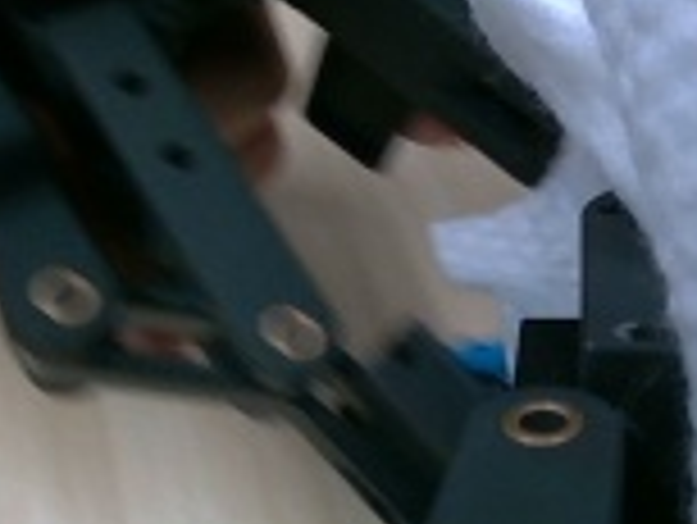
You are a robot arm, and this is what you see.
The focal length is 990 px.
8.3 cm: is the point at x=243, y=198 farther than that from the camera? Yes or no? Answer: Yes
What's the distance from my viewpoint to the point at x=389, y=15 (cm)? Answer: Approximately 13.8 cm
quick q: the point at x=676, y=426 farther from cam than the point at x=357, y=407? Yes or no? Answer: No
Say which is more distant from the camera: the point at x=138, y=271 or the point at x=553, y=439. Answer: The point at x=138, y=271
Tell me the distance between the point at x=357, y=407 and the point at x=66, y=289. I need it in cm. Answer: Approximately 3.3 cm
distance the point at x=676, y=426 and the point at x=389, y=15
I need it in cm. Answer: Approximately 8.2 cm
